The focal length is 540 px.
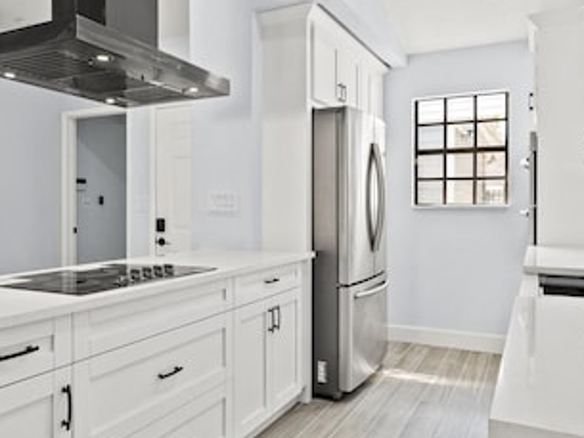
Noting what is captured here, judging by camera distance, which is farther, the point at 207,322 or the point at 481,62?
the point at 481,62

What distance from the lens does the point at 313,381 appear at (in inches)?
138

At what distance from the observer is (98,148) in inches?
240

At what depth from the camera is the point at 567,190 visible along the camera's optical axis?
3.53 m

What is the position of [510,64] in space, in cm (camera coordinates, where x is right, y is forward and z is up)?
(185, 471, 134)

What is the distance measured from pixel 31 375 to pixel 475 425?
2520mm

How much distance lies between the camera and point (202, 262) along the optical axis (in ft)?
9.10

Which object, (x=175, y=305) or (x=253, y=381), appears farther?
(x=253, y=381)

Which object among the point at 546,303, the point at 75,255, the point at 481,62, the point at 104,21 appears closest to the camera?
the point at 546,303

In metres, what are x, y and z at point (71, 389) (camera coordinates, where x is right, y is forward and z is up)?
(-0.67, 1.65, -0.51)

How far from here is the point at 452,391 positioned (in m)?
3.77

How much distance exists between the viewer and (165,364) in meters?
2.10

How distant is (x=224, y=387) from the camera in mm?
2514

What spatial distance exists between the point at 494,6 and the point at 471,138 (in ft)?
3.95

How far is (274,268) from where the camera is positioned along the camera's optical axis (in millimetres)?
3017

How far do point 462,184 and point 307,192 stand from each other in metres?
2.02

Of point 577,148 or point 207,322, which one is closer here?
point 207,322

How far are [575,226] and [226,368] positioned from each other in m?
2.35

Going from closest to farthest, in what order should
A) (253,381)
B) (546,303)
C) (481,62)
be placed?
(546,303) → (253,381) → (481,62)

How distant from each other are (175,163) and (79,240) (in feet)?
7.45

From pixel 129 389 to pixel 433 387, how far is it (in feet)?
8.25

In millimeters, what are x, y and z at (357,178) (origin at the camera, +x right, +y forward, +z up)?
(405, 3512, 266)

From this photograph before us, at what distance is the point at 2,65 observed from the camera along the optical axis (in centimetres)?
204
